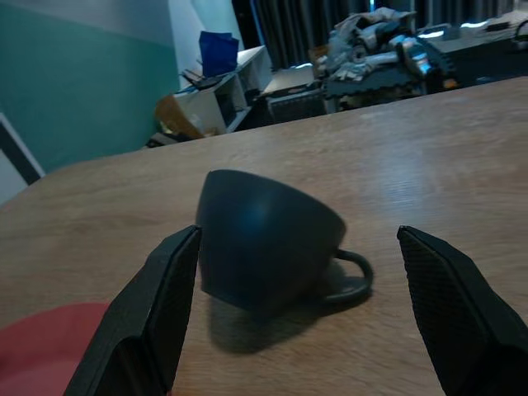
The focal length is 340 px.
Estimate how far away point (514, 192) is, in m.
0.22
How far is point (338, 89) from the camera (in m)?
1.57
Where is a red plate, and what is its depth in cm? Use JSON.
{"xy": [43, 346], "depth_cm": 21.2}
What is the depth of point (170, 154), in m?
0.51
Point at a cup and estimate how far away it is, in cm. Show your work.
Location: (279, 251)
Edge pixels: (261, 316), (302, 192)
Span in the image = √((302 - 261)² + (316 - 192)²) = 131 px
Physical span ≈ 7.2 cm
Distance = focal length × physical span / span in the image = 340 × 7.2 / 131 = 18.7 cm
